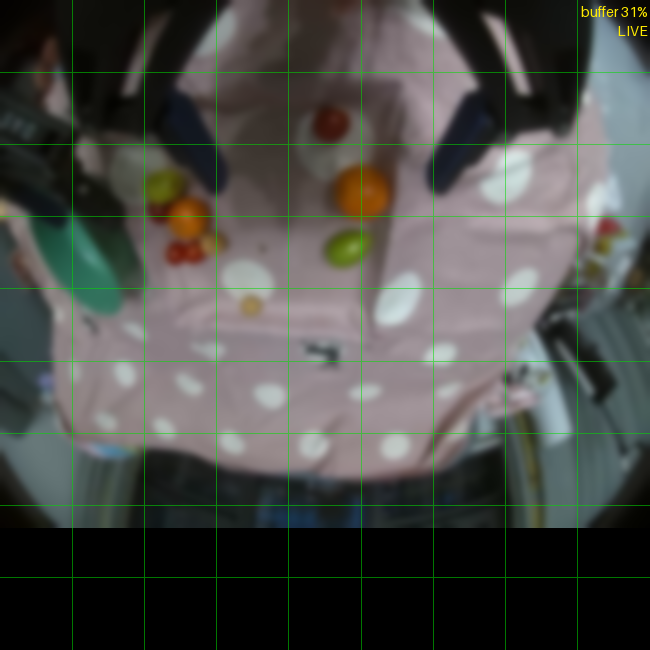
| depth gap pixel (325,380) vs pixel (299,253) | 6.6 inches |
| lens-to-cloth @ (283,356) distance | 15.4 inches |
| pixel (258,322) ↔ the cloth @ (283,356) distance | 4.5 inches |
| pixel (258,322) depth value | 12.2 inches |
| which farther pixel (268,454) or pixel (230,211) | Pixel (268,454) |
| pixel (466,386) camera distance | 18.1 inches |
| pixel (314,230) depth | 9.7 inches |
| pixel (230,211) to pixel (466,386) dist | 23.3 inches |
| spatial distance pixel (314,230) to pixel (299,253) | 1.3 inches |
